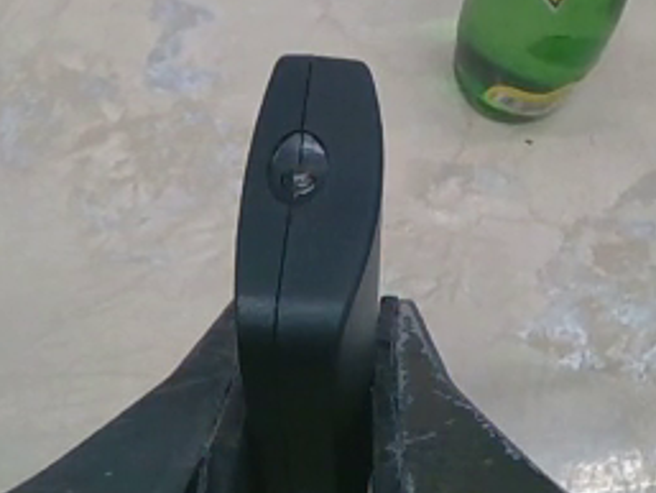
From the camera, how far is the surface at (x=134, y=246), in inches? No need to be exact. 17 in
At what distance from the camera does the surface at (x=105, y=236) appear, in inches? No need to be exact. 17 in
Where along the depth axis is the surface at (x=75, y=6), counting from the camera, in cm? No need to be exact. 48 cm
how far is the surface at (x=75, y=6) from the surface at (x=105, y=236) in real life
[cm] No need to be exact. 12 cm
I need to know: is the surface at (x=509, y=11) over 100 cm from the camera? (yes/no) no
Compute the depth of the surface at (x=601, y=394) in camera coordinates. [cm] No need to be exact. 43 cm
